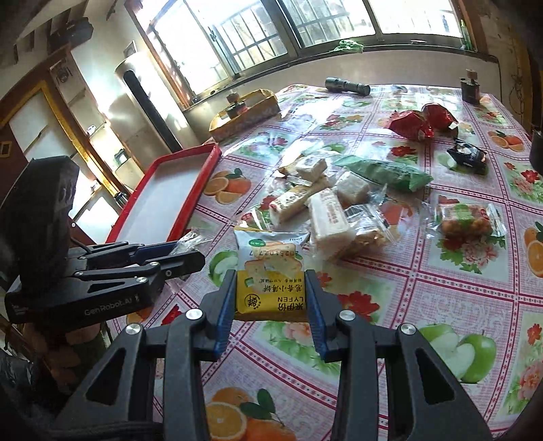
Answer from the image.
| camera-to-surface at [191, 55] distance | 59.0 inches |
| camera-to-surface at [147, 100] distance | 57.5 inches |
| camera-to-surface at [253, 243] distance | 5.1 inches |
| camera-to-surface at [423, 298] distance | 5.1 inches |
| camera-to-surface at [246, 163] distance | 15.0 inches |
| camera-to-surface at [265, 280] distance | 4.5 inches |
